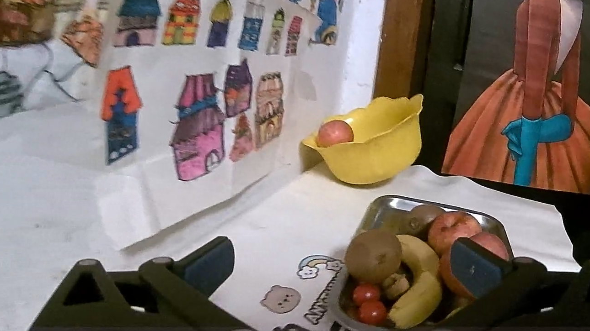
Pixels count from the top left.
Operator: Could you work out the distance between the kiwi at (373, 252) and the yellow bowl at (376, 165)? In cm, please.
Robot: 24.9
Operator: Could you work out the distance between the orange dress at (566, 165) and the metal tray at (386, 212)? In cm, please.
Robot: 79.7
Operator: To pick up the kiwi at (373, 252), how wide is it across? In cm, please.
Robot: 5.5
